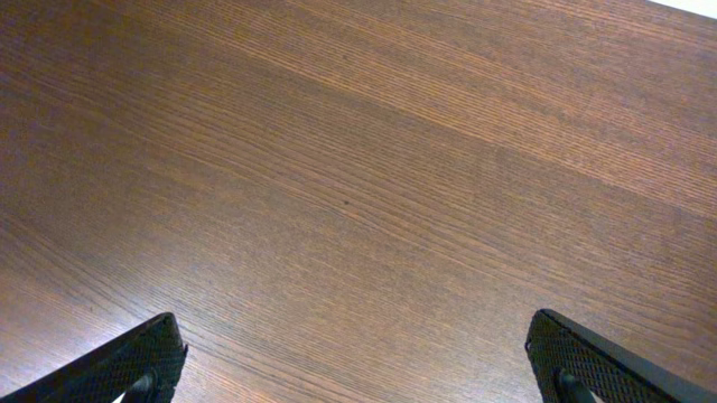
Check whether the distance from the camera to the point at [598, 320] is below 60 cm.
yep
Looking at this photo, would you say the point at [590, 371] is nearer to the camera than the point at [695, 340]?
yep
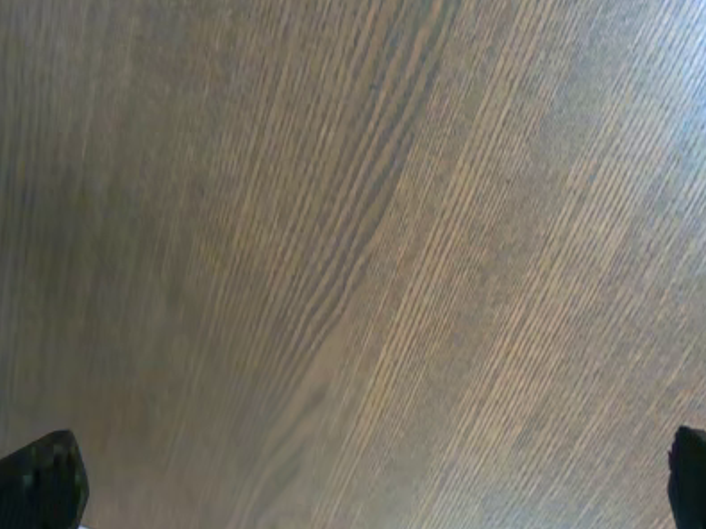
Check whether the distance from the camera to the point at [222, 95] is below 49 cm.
yep
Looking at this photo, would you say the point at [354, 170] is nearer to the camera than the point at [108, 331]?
yep
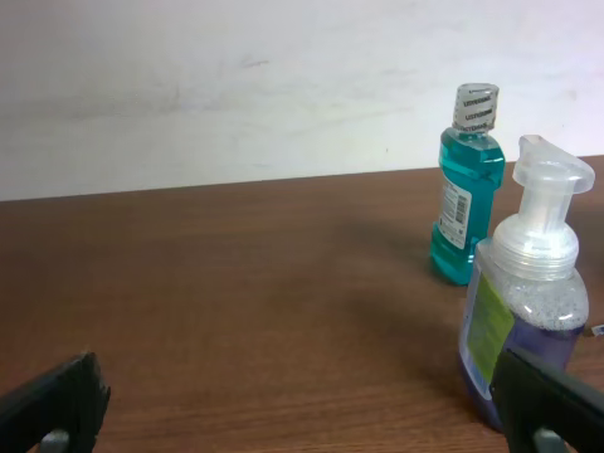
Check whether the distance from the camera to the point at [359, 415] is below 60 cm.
yep
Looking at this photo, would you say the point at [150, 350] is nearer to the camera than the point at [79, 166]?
yep
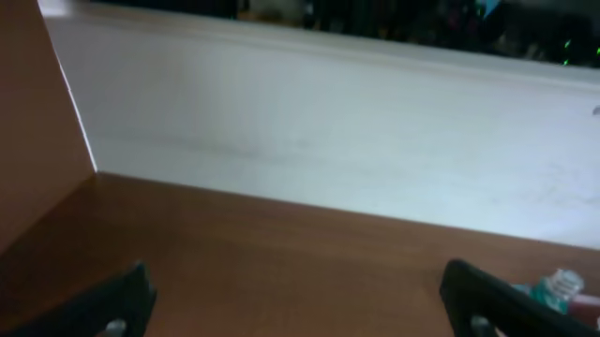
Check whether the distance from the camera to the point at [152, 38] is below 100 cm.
yep
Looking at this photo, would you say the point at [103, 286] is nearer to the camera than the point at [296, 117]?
yep
